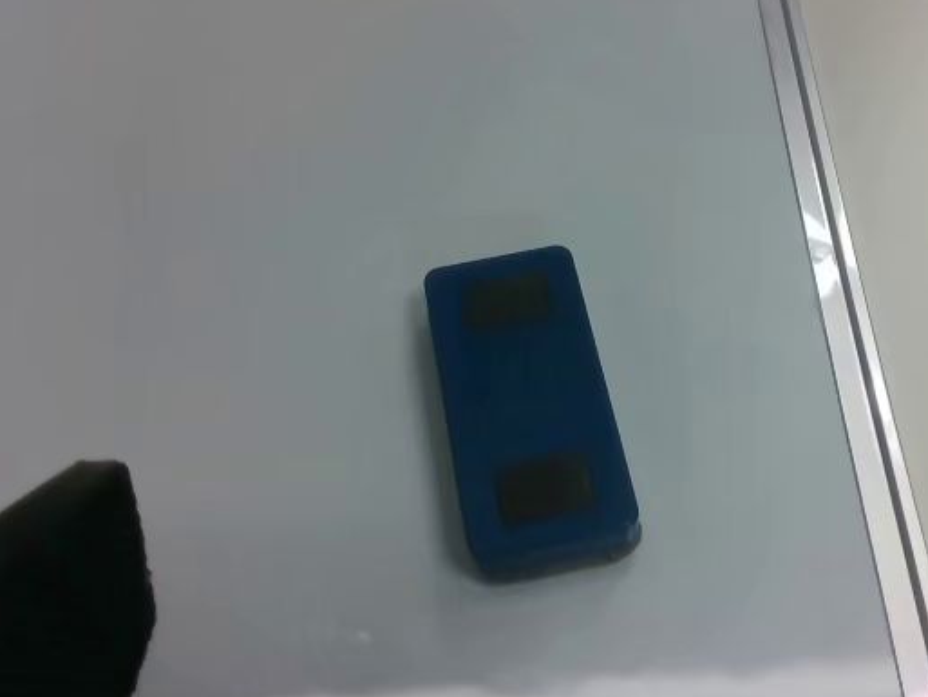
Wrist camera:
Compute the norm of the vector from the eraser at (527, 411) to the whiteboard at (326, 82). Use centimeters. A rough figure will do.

Around 19 cm.

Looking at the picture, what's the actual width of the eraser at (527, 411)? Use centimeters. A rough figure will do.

Looks like 5 cm.

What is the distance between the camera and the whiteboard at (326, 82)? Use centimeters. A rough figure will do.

Roughly 47 cm from the viewpoint.

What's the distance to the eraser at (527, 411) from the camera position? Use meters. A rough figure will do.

Its depth is about 0.36 m.

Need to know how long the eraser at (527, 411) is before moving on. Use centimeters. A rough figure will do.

11 cm or so.

